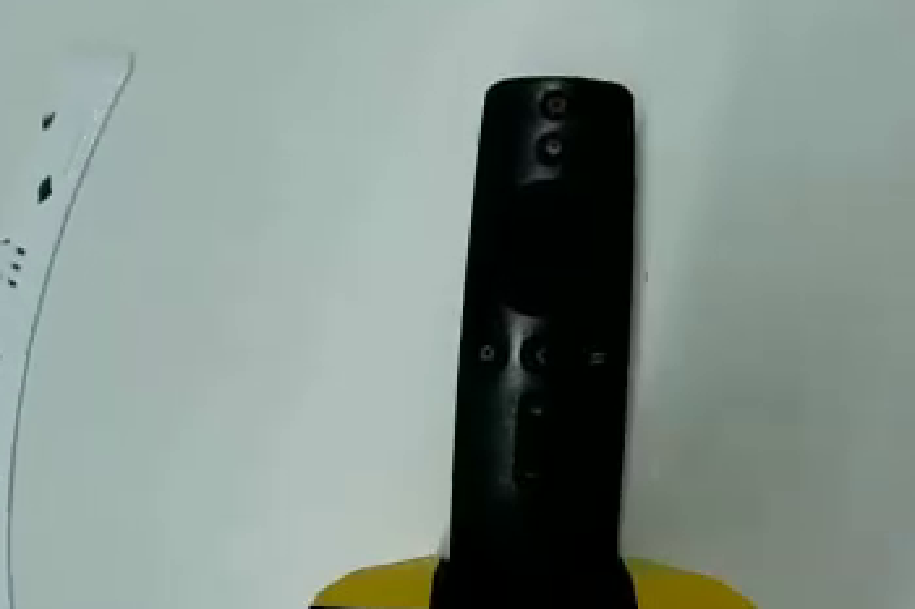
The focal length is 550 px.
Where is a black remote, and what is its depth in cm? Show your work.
Pixel: (545, 372)
Edge pixels: (459, 383), (626, 399)
Span in the image = √((626 − 459)² + (399 − 383)²) = 168 px
Real span ≈ 3.4 cm
Depth = focal length × real span / span in the image = 550 × 3.4 / 168 = 11.1 cm
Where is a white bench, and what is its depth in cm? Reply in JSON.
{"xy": [905, 215], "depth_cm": 13.7}
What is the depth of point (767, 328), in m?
0.135
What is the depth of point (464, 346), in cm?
11.4
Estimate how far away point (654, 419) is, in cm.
13.2
